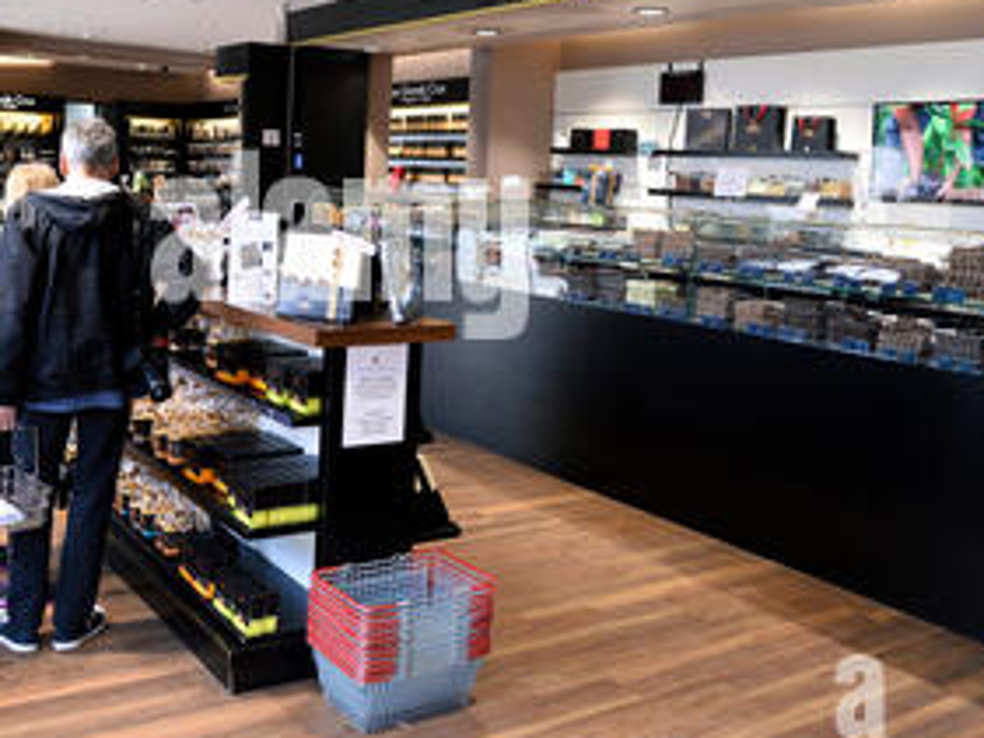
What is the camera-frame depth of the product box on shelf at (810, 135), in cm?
717.0
